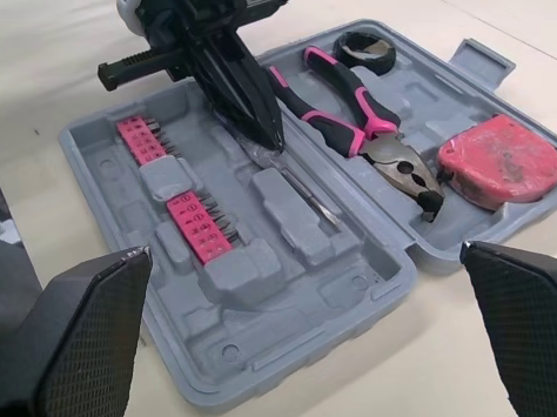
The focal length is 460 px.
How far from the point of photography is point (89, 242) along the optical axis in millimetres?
249

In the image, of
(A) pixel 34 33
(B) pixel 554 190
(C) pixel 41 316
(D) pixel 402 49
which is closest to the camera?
(C) pixel 41 316

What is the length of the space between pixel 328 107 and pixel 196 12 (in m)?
0.10

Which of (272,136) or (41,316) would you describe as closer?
(41,316)

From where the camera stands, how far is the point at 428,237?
237 mm

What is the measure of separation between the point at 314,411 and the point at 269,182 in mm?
119

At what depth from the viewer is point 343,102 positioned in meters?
0.31

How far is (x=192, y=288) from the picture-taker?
21.8 centimetres

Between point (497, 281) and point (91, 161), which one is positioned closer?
point (497, 281)

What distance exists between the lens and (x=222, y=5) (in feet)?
0.81

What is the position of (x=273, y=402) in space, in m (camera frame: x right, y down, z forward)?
(-0.002, 0.082, 0.193)

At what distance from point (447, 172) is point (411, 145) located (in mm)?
28

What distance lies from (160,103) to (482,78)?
208 mm

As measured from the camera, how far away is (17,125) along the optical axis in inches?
12.34

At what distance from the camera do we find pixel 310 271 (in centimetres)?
22.4

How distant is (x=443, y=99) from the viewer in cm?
30.8

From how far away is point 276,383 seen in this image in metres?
0.20

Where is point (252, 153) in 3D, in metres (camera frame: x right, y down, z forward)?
(-0.016, -0.032, 0.273)

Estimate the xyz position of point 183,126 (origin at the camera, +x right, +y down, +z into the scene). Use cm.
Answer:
(-6.2, -5.3, 30.0)

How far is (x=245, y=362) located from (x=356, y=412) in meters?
0.05

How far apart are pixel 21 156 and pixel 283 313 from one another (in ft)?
0.67

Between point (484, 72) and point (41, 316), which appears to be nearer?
point (41, 316)

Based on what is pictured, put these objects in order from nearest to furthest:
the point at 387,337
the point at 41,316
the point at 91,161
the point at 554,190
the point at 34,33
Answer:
the point at 41,316
the point at 387,337
the point at 554,190
the point at 91,161
the point at 34,33
